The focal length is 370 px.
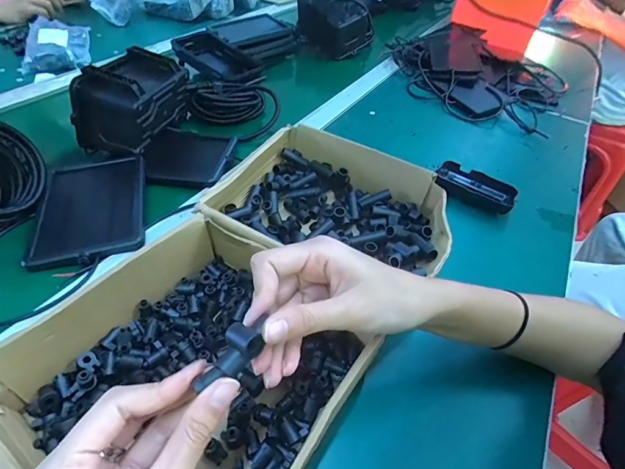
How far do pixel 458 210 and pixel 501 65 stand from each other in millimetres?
484

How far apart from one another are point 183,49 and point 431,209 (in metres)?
0.573

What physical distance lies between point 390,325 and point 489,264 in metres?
0.376

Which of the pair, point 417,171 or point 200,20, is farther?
point 200,20

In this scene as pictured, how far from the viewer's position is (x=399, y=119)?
2.192 feet

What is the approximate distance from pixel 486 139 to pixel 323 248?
0.532 metres

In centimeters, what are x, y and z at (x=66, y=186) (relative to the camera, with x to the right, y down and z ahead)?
(-30.8, -6.0, 46.2)

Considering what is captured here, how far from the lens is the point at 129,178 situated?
18.26 inches

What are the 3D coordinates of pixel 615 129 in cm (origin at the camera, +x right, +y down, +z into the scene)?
(95.9, -33.1, 116.7)

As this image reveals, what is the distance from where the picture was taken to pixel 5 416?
25.5cm

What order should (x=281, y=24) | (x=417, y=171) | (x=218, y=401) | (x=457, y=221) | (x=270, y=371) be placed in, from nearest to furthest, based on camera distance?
(x=218, y=401), (x=270, y=371), (x=417, y=171), (x=457, y=221), (x=281, y=24)

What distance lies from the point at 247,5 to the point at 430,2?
66.1 centimetres

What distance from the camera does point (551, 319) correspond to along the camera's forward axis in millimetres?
319

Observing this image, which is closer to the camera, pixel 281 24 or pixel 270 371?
pixel 270 371

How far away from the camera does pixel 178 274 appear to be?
357 millimetres

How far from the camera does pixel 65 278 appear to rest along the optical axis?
1.238 ft

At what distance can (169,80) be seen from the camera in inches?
21.11

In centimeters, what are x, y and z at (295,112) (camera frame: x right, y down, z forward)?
(-4.8, -34.9, 105.1)

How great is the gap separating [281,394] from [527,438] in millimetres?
211

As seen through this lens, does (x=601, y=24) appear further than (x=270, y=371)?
Yes

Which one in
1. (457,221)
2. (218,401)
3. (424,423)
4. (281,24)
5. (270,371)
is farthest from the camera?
(281,24)

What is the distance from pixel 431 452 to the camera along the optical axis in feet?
1.003

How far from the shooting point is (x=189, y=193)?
487mm
